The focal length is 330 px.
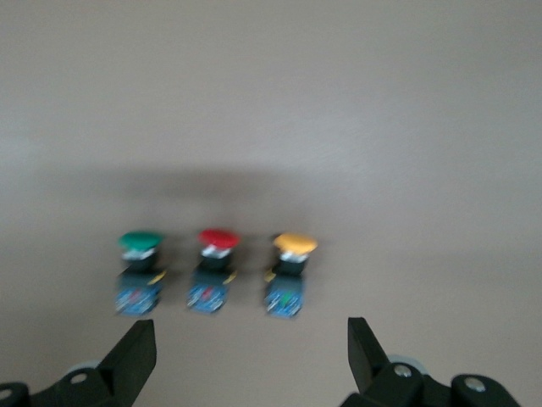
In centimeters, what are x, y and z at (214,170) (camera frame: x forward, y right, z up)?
(33.7, -6.0, 3.5)

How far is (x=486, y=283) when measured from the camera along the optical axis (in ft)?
1.17

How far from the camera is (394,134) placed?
0.34 metres

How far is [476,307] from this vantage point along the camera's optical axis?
0.36 metres

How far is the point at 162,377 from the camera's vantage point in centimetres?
36.5

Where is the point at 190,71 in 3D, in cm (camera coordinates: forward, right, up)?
(32.3, -8.1, 13.2)

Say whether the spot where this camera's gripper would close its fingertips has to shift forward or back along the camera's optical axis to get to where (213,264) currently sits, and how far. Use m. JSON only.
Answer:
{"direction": "forward", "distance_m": 0.163}

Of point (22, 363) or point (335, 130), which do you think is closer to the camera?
point (335, 130)

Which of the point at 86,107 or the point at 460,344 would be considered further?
the point at 460,344

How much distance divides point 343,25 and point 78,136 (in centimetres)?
28.7

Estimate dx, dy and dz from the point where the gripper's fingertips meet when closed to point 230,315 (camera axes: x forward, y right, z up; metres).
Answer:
(0.194, -0.035, -0.061)

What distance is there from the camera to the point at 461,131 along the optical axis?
13.22 inches

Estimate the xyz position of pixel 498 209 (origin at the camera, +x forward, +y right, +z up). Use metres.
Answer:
(0.347, 0.241, -0.005)

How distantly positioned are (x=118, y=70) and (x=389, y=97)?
0.892ft

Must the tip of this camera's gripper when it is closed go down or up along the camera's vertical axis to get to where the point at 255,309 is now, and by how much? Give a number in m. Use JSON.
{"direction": "down", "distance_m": 0.054}

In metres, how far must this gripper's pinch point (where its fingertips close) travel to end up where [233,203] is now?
0.19

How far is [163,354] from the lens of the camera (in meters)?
0.36

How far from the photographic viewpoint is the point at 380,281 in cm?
35.5

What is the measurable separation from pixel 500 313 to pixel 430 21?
12.59 inches

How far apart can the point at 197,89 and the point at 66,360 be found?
0.33 metres

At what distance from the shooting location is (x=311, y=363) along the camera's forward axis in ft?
1.20

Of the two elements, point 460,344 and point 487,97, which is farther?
point 460,344

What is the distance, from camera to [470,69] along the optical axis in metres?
0.33

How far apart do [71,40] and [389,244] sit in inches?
15.04

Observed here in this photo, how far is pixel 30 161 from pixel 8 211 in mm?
58
